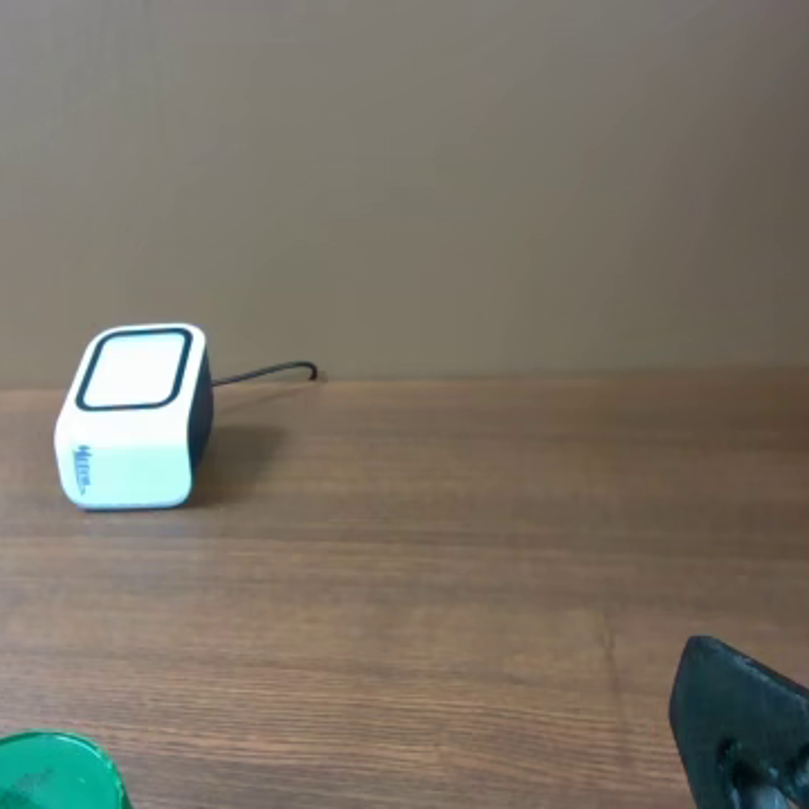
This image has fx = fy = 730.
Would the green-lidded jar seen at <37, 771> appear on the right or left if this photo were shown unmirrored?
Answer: left
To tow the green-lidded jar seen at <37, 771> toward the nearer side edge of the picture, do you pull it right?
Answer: no
